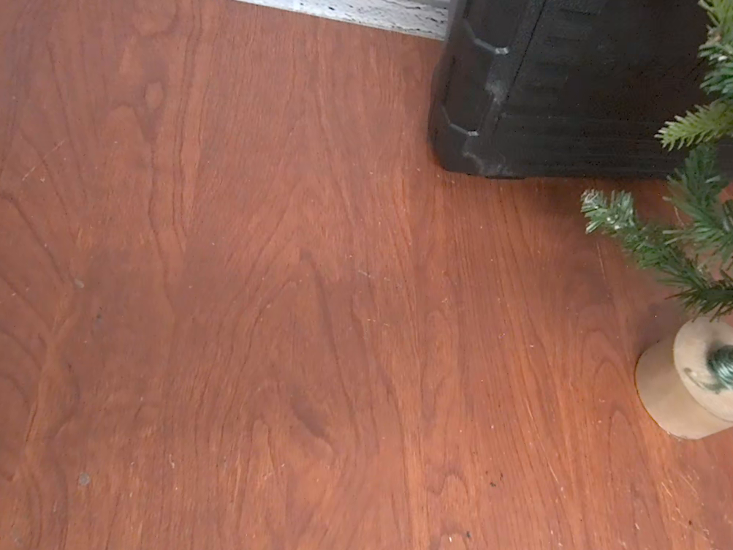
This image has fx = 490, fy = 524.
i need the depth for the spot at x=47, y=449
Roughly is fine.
301 mm.
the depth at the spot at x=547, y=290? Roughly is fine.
372 mm.
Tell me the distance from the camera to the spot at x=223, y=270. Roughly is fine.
359 mm.
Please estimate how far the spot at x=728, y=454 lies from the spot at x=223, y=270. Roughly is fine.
387 mm.
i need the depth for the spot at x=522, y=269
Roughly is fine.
380 mm.
